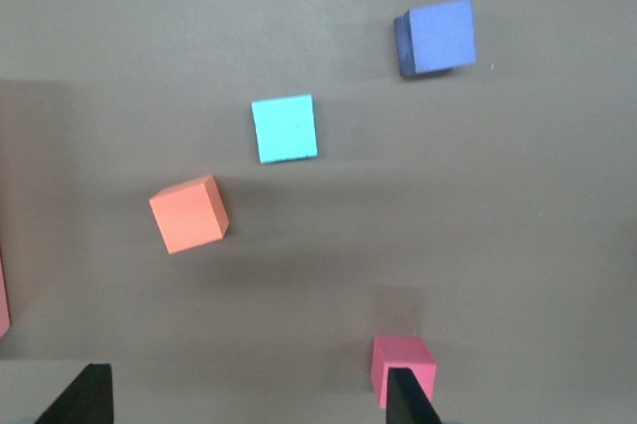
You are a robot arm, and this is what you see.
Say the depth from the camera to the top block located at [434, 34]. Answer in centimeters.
43.4 cm.
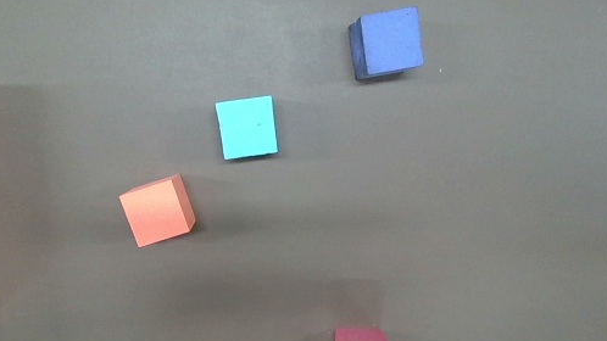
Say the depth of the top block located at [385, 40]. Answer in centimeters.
47.7 cm.
